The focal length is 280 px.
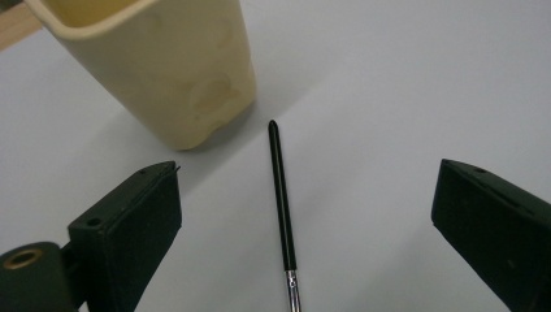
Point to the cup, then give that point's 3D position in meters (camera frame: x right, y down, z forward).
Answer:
[161,66], at (-0.056, -0.044, 0.138)

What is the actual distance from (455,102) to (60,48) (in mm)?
344

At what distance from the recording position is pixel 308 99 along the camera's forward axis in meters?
0.217

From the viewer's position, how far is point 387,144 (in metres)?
0.196

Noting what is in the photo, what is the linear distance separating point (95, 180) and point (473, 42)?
1.022 ft

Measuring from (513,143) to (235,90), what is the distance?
0.626ft

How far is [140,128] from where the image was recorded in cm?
21.9

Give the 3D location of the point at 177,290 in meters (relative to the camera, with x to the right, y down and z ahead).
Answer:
(-0.059, 0.081, 0.169)

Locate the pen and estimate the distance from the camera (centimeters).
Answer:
(282, 195), 18.5 centimeters

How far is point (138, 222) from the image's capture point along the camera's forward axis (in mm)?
70

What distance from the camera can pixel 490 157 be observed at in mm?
186

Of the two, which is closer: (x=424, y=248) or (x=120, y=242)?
(x=120, y=242)

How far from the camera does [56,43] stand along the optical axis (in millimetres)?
266

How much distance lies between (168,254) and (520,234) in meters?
0.174

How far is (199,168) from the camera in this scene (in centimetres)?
20.1

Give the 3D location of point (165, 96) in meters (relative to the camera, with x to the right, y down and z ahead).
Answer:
(-0.060, -0.032, 0.152)

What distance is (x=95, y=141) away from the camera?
0.217 m

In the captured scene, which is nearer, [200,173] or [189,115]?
[189,115]

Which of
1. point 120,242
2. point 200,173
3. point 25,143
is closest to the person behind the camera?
point 120,242
